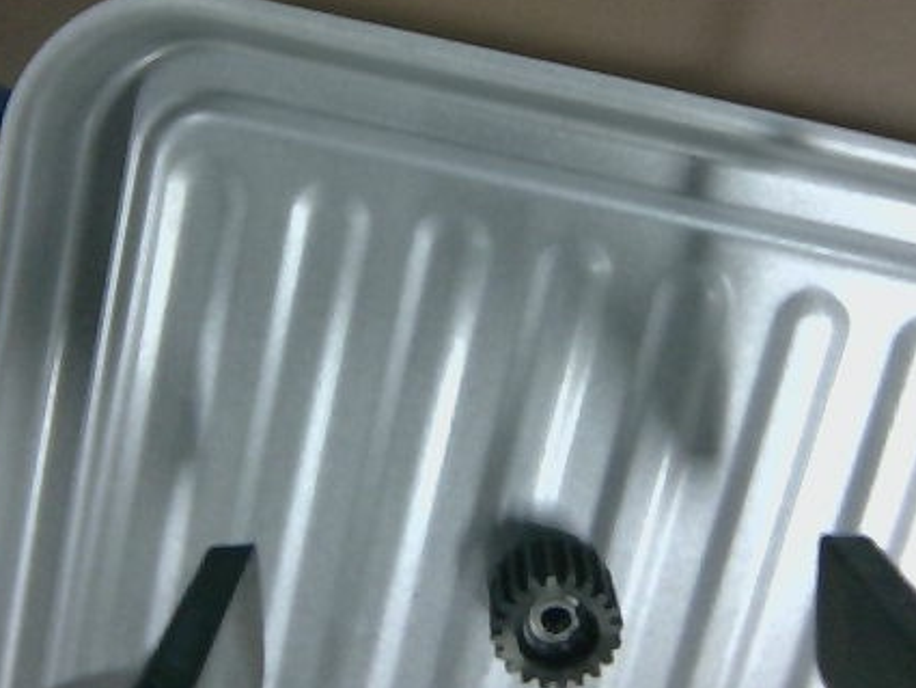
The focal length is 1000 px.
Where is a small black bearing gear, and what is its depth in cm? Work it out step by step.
Location: (552, 602)
Edge pixels: (491, 628), (614, 593)
Apparent size = sqrt((614 - 491)^2 + (628 - 593)^2) = 128 px
True size ≈ 2.1 cm
Depth = focal length * true size / apparent size = 1000 * 2.1 / 128 = 16.4 cm
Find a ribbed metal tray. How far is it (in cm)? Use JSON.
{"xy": [352, 296], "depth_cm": 16.5}
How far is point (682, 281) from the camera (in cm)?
16.4
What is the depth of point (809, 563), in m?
0.171
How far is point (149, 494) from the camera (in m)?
0.172
